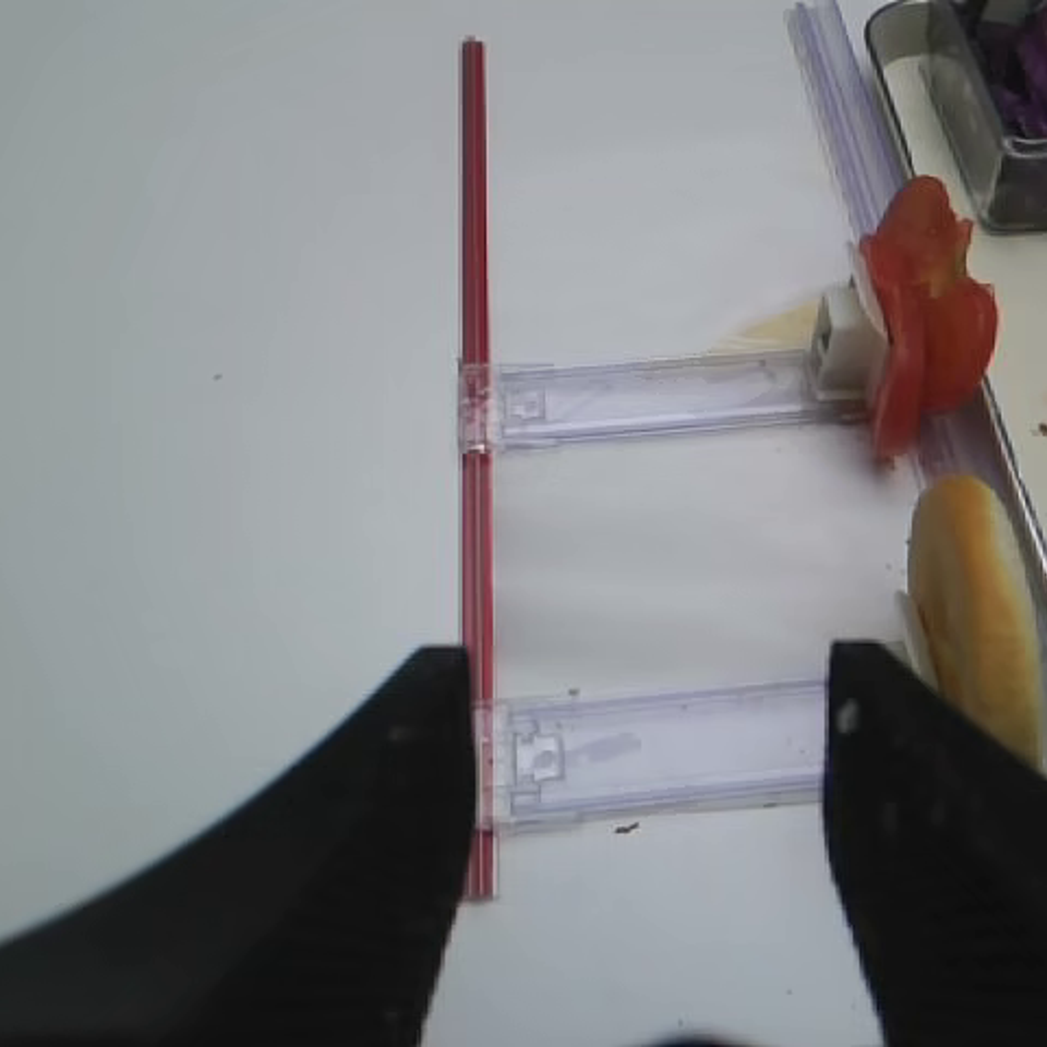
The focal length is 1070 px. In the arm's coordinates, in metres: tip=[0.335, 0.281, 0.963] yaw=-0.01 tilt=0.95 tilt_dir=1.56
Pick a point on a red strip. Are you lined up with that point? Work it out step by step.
Red strip: pixel (478, 616)
Spot straight below the gripper: (639, 990)
Offset right in the image: about -0.053 m
Offset up in the image: about 0.113 m
Image right, in the arm's axes = (cos(yaw), sin(yaw)) = (cos(-0.01), sin(-0.01)) = (1.000, -0.010)
Image up, in the arm's axes = (-sin(yaw), cos(yaw)) = (0.010, 1.000)
Move = offset right * image right + offset up * image up = -0.053 * (1.000, -0.010) + 0.113 * (0.010, 1.000) = (-0.052, 0.114) m
New position = tip + move = (0.335, 0.281) + (-0.052, 0.114) = (0.283, 0.395) m
Distance to move = sqrt((-0.052)^2 + 0.114^2) = 0.125 m
Lined up (within 0.02 m)? 0.125 >= 0.02, so no
